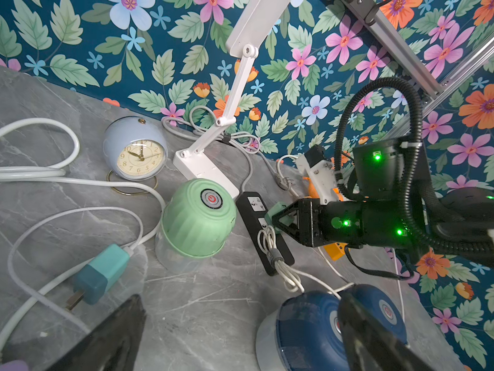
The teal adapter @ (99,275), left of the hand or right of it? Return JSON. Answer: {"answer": "left"}
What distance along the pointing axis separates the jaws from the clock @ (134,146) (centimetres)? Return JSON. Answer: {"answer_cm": 21.9}
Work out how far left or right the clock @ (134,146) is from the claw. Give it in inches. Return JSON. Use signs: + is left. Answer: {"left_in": 6.0}
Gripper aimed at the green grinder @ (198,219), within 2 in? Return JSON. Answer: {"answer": false}
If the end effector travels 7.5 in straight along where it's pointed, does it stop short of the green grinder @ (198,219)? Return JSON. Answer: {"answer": false}
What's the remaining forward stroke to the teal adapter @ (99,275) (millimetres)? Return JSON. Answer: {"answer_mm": 85}
